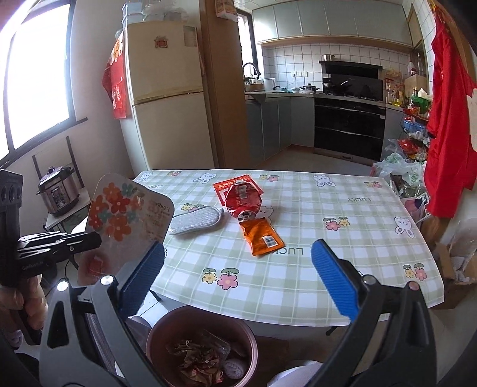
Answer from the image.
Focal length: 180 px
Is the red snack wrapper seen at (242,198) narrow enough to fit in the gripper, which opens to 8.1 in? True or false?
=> true
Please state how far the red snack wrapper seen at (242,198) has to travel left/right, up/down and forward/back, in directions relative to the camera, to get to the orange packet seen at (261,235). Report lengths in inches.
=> right by 1.7 in, then down by 3.5 in, then back by 2.8 in
